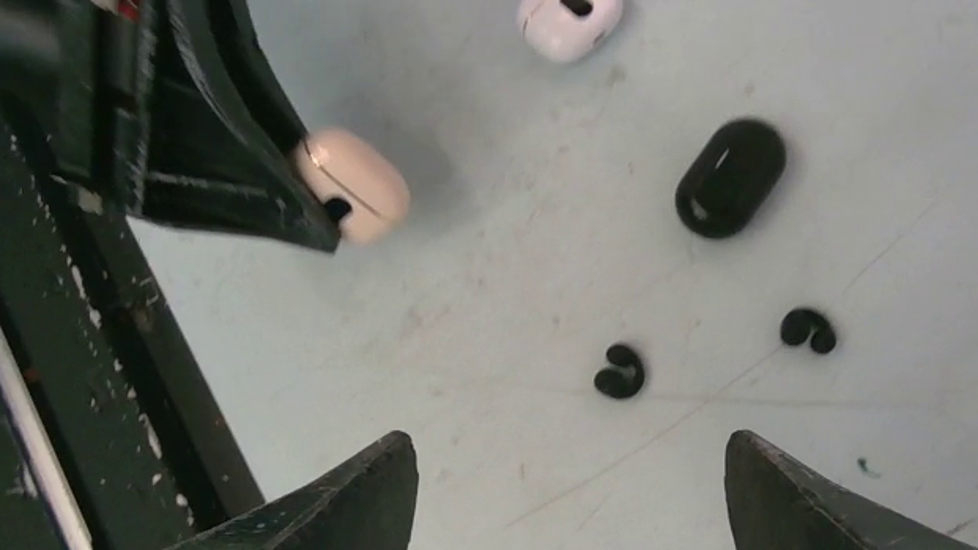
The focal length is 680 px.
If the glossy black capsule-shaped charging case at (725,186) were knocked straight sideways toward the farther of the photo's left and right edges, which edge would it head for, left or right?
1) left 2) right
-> 1
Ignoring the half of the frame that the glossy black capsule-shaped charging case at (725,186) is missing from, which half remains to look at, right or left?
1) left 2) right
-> 2
